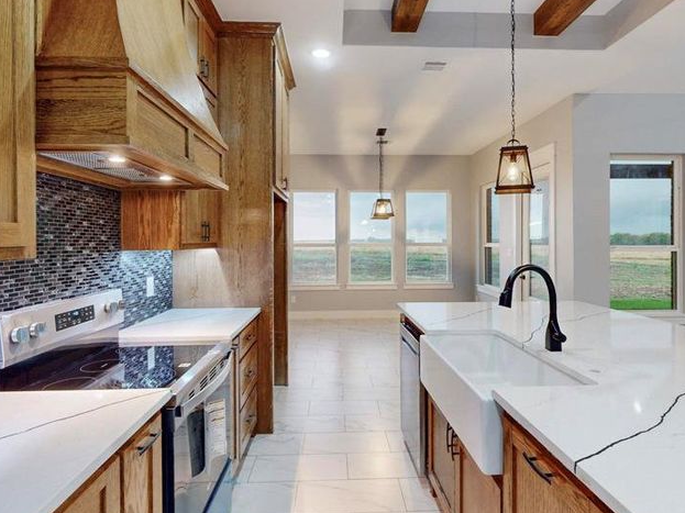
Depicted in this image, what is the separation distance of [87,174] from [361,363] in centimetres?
364

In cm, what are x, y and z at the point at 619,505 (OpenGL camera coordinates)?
(48, -43, -73)

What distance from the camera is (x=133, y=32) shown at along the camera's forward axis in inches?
54.1

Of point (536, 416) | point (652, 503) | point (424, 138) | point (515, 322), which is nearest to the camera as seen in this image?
point (652, 503)

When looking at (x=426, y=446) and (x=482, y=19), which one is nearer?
(x=426, y=446)

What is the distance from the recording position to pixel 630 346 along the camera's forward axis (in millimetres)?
1715

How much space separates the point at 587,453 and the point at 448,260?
687cm

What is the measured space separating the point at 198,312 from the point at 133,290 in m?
0.45

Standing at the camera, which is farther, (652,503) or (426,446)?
(426,446)

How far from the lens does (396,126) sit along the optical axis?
215 inches

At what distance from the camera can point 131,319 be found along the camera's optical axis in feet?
8.36

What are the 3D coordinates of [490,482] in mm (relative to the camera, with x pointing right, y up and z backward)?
(484, -730, -1416)

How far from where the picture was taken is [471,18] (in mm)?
3000

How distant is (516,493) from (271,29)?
284 cm

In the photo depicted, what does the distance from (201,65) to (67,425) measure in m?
2.05

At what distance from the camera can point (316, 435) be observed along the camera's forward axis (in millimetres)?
3178

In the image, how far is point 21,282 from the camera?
1.73 metres

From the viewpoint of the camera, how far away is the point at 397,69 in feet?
11.4

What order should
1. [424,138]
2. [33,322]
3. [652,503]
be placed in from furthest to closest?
[424,138]
[33,322]
[652,503]

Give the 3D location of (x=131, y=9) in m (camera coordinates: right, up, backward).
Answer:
(-0.66, 0.78, -1.40)

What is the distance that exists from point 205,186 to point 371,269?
5485mm

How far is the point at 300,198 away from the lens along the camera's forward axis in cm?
754

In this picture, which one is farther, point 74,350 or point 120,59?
point 74,350
